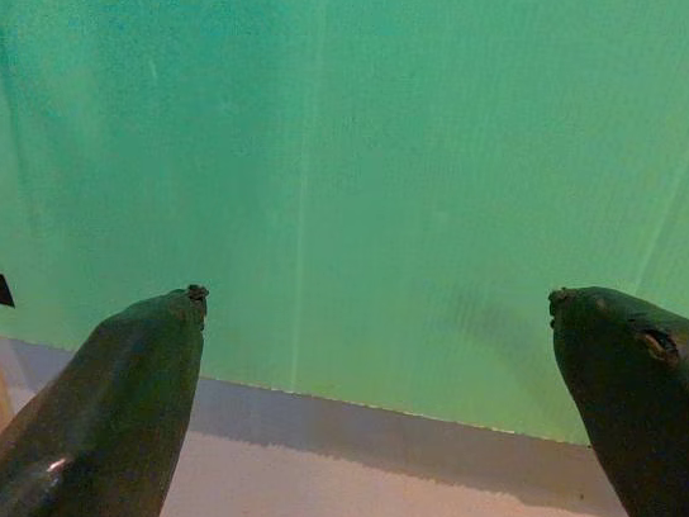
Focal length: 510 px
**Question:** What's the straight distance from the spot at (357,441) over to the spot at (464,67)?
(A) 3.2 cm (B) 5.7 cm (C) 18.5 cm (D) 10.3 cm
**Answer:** C

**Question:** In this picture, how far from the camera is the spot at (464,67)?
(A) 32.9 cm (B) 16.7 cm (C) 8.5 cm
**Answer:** B

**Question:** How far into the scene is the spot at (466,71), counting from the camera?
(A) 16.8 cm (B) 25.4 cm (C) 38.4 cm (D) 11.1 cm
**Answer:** A

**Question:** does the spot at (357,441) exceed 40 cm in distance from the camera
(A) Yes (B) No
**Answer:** B

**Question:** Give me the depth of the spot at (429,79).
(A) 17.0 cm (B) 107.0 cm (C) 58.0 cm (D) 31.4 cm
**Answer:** A

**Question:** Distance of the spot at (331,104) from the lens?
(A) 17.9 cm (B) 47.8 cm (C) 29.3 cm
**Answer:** A

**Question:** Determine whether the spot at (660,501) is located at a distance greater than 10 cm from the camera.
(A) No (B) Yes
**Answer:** A

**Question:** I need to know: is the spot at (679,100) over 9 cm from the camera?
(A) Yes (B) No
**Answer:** A

